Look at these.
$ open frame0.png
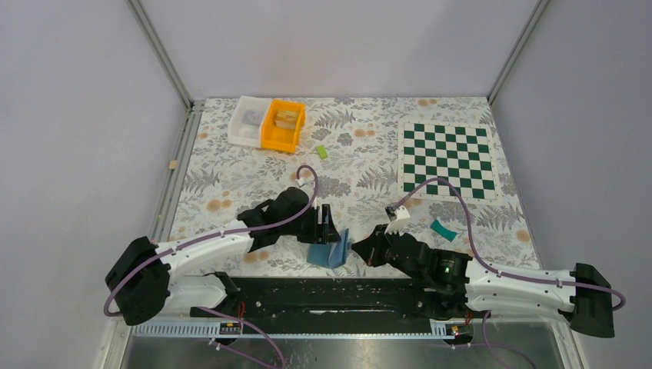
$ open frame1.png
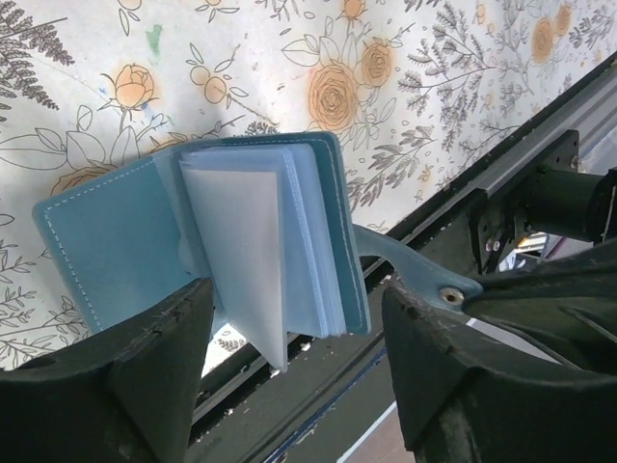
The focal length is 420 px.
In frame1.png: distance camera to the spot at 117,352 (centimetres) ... 7.9
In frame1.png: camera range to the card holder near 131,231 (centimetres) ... 17.6
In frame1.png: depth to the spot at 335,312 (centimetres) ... 17.0
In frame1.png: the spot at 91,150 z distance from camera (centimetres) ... 17.5
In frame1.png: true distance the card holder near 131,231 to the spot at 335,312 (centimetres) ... 9.3
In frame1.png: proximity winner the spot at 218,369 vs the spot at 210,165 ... spot at 210,165
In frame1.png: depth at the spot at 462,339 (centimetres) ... 9.1
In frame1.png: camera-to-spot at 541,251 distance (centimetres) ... 46.6
